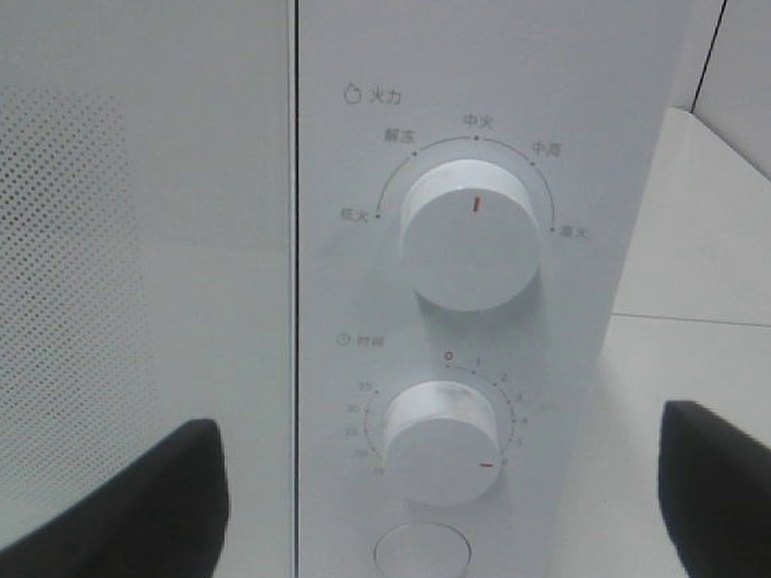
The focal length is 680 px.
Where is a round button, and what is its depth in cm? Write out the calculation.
Position in the image: (423, 554)
Edge pixels: (375, 557), (469, 557)
Span in the image = 469 - 375 = 94 px
Actual span ≈ 3.5 cm
Depth = focal length × actual span / span in the image = 680 × 3.5 / 94 = 25.3 cm
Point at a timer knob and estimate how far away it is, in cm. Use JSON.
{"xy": [438, 441], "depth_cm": 20.6}
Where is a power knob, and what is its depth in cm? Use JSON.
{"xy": [475, 236], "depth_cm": 17.3}
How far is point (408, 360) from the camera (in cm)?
21.1
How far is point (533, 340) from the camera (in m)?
0.208
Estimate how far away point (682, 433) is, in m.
0.111
